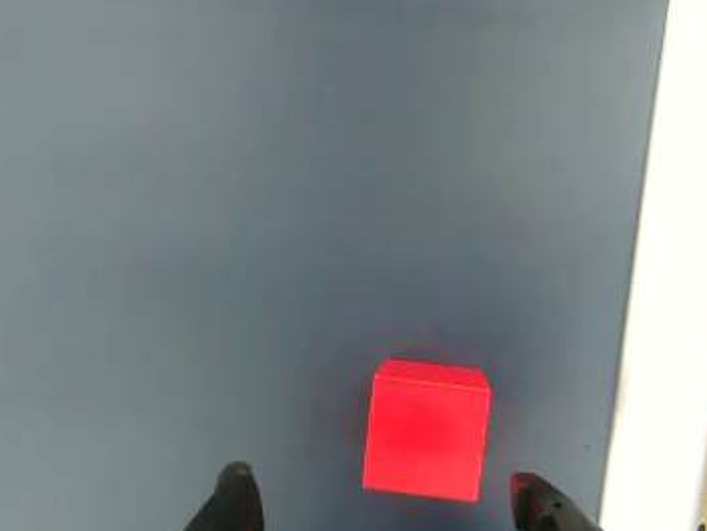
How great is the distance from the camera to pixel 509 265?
0.201 meters

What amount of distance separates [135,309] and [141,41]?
11.2 centimetres

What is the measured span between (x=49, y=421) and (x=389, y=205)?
175 mm

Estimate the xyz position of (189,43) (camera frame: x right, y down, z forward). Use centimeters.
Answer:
(-6.6, -9.0, 23.0)

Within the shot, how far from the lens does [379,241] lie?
211mm

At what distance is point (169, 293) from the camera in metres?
0.224

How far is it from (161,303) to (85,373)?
0.046 meters

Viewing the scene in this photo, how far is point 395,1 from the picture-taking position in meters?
0.214

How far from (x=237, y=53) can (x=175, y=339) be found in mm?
122

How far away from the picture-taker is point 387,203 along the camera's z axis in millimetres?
211

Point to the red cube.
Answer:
(427,429)

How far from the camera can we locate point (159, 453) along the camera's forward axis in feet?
0.720

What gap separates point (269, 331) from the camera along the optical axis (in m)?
0.216

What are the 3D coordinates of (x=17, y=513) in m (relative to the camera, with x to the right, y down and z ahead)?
(-0.147, 0.111, 0.227)

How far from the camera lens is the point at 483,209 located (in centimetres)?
20.4
